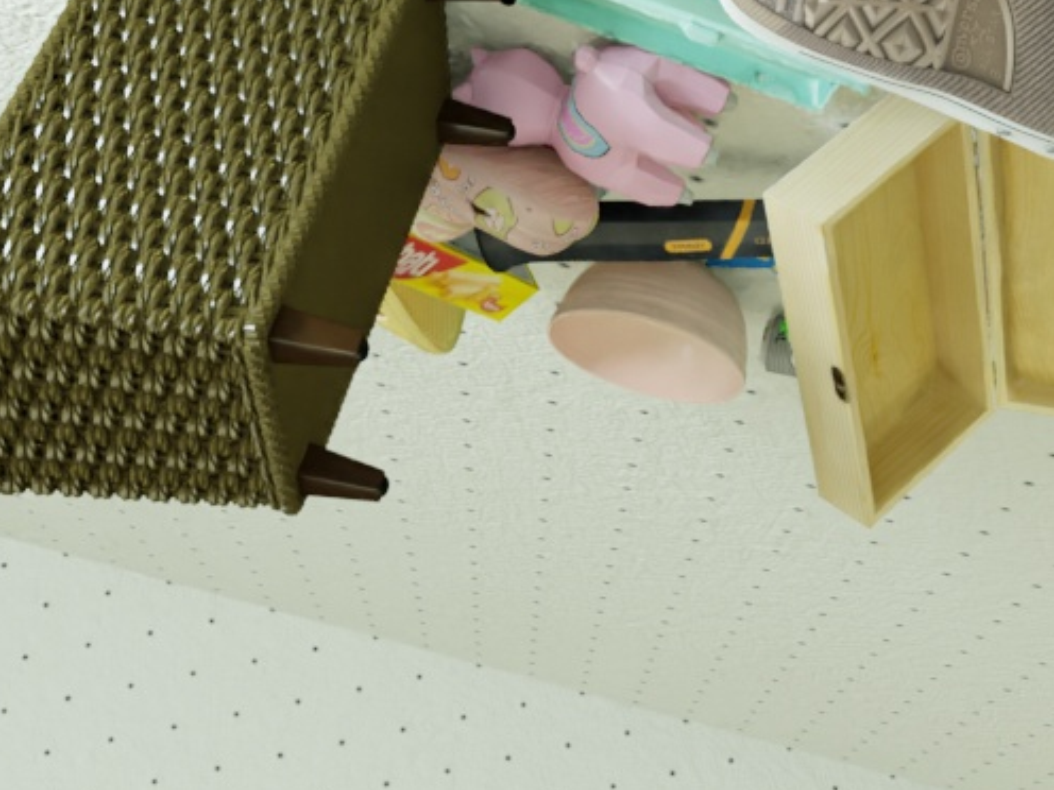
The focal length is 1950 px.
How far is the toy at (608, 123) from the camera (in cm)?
115.4
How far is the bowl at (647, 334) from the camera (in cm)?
141.1
